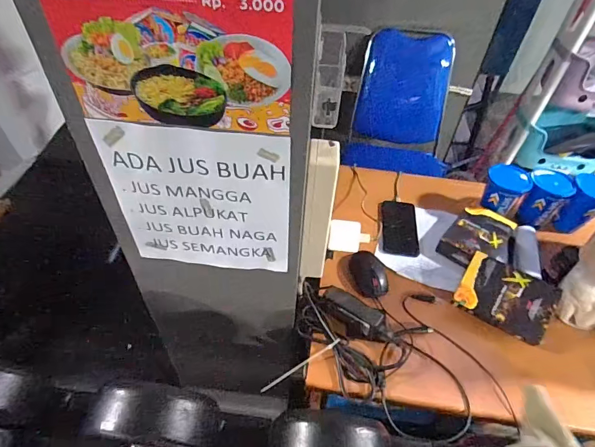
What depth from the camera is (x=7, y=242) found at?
4.979 feet

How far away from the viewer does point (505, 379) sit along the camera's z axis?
0.626 metres

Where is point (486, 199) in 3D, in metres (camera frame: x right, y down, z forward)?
(0.418, -0.053, 0.856)

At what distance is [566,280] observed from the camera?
0.710 metres

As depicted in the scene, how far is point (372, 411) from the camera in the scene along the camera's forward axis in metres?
0.586

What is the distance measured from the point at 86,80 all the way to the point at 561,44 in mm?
1734

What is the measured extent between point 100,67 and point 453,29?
5.486 feet

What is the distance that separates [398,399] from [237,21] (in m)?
0.571

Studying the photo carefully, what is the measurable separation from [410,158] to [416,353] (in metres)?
1.199

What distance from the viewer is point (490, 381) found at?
2.042ft

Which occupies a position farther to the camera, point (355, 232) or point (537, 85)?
point (537, 85)

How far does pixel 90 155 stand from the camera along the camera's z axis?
43.0 centimetres

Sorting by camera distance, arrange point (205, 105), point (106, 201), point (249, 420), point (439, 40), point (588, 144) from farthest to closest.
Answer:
point (588, 144), point (439, 40), point (249, 420), point (106, 201), point (205, 105)

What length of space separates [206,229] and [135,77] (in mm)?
205

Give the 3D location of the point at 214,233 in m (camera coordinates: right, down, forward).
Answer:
(-0.107, 0.014, 0.502)

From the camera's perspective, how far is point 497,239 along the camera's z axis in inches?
31.14

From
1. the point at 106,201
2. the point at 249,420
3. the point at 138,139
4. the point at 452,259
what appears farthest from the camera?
the point at 452,259

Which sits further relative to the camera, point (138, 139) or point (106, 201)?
point (106, 201)

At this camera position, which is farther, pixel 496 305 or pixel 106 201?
pixel 496 305

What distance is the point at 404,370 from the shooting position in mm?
644

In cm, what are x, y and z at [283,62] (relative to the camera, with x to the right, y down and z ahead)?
(-1.2, -13.6, 32.7)

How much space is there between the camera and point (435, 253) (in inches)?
31.71

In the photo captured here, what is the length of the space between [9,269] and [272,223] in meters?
1.475
